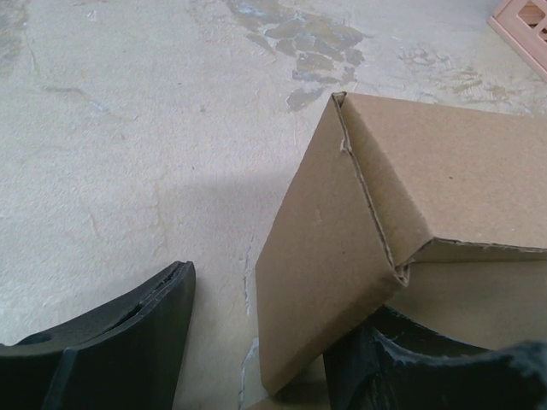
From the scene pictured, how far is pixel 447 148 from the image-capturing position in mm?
87

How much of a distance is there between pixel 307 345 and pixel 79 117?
0.503ft

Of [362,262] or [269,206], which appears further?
[269,206]

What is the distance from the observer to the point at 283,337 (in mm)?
121

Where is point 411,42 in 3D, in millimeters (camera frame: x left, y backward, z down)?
(-113, -300, -133)

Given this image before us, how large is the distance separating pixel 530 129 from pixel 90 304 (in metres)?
0.160

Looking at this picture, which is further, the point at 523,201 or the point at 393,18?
the point at 393,18

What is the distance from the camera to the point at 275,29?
259 millimetres

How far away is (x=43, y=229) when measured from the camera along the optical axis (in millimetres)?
148

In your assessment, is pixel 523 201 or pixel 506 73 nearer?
pixel 523 201

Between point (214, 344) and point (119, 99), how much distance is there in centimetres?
13.3

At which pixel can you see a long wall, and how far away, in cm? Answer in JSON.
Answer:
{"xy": [494, 183], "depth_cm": 8.3}

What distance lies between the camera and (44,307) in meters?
0.134

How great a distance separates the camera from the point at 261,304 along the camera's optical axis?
0.148 meters

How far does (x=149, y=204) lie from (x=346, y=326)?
0.362 feet

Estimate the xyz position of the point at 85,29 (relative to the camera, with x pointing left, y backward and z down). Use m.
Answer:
(0.109, -0.211, -0.101)

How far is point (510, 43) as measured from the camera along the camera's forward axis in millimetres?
344

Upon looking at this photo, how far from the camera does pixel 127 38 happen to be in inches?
8.48
